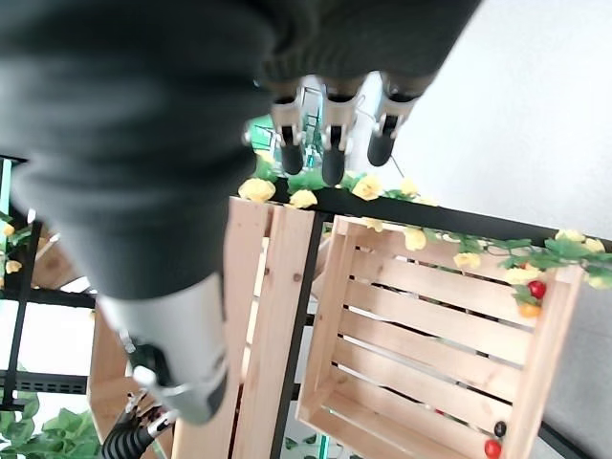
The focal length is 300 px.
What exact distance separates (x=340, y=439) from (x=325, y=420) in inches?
2.26

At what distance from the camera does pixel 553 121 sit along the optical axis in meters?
0.846

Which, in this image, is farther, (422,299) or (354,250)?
(354,250)

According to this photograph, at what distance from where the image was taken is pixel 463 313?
0.638 metres

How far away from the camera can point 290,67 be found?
0.267ft

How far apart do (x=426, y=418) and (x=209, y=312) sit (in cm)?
75.7

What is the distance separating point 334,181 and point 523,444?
588 millimetres

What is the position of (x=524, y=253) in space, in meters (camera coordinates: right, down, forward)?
(0.352, 0.015, 0.457)

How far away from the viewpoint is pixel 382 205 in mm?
416

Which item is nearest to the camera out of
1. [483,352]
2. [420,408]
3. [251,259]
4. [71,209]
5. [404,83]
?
[71,209]

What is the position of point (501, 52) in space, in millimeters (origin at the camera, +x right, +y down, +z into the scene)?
(713, -652, 1021)

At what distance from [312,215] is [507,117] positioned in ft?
3.100

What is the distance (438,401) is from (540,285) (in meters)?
0.315

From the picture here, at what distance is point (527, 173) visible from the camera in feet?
2.906

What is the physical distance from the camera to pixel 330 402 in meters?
0.749

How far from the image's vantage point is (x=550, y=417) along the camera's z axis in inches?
28.98

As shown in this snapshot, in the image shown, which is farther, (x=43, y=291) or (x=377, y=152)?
(x=43, y=291)

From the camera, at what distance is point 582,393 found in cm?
68.2

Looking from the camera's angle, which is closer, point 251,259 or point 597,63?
point 251,259

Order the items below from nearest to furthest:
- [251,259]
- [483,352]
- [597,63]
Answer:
[251,259] → [483,352] → [597,63]

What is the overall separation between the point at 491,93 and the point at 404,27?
1255mm

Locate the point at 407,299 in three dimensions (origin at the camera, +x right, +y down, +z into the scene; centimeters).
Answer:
(26.9, 12.9, 70.0)

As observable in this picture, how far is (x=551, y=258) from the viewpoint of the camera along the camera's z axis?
0.460 metres
